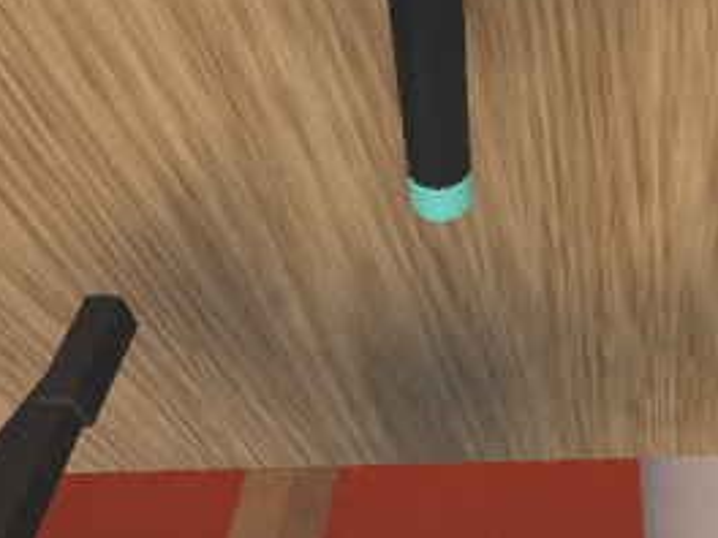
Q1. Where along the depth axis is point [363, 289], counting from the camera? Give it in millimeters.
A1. Close to 217 millimeters.

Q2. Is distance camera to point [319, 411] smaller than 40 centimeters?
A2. yes

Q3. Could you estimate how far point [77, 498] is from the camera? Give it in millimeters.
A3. Around 2365 millimeters.

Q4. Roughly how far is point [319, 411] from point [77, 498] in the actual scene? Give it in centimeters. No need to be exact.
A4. ~225 centimeters

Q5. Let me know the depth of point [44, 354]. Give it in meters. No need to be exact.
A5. Close to 0.27 meters.

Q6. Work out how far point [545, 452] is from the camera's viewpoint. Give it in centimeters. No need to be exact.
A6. Roughly 28 centimeters from the viewpoint.

